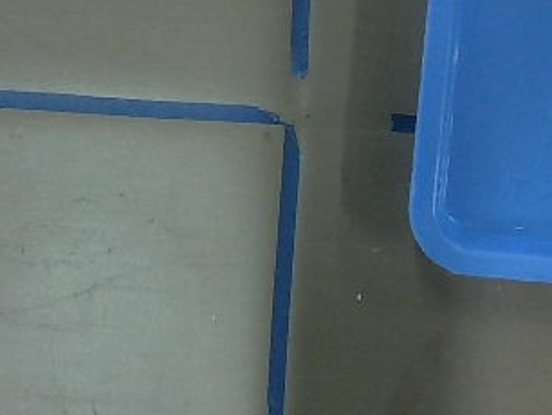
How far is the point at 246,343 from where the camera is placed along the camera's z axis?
496mm

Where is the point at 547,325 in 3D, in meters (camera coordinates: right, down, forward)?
(0.159, 0.069, 0.494)

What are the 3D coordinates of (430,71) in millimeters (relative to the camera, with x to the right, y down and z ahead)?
(82, -72, 440)

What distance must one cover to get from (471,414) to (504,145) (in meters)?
0.160

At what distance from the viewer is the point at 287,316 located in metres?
0.493

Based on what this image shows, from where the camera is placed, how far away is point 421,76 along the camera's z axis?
473 millimetres

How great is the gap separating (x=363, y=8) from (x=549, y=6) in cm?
10.5

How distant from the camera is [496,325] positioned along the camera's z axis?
49.4 cm

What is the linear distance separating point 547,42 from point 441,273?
14.6 centimetres

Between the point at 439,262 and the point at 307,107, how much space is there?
11.3cm

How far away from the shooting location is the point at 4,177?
18.91 inches

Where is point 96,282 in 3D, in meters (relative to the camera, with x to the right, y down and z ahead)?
(-0.104, 0.043, 0.490)

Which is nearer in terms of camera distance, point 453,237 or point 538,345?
point 453,237

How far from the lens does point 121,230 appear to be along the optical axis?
19.11 inches

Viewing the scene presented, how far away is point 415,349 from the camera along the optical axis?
1.628 feet

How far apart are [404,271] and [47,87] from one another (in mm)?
231

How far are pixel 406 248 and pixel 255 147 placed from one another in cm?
10.6

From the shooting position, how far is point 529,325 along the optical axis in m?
0.494

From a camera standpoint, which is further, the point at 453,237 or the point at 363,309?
the point at 363,309

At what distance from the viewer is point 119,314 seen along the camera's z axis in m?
0.493
